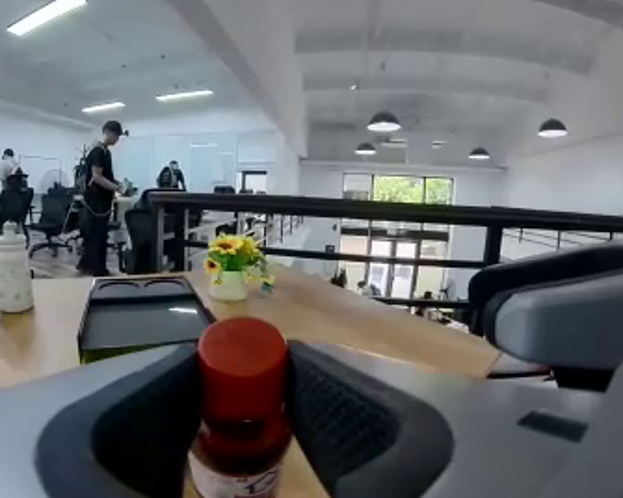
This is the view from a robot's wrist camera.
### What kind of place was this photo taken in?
It looks like an open office on an upper level, with a railing overlooking a large white hall.

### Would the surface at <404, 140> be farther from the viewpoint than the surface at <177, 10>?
Yes.

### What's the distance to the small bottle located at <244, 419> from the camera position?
0.09 m.

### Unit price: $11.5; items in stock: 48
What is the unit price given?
The unit price is $11.5.

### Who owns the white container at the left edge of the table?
The photo doesn't show who owns it, so I can't tell.

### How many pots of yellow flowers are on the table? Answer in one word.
One

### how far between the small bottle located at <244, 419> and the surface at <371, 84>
6.23 m.

